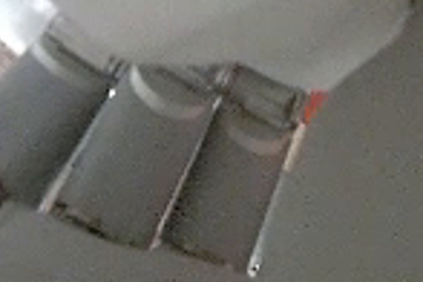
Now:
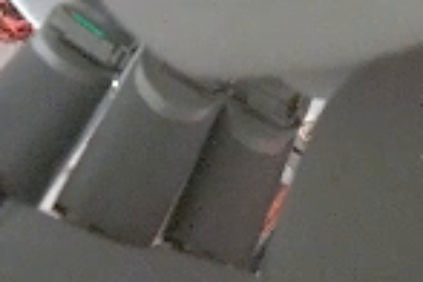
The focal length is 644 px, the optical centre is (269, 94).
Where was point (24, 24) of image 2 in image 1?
out of view
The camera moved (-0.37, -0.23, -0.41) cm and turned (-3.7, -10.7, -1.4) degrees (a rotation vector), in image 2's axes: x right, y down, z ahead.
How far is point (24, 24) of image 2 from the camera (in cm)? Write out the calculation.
Same point in image 1: out of view, so can't triangulate
Estimated depth ≈ 65.3 cm
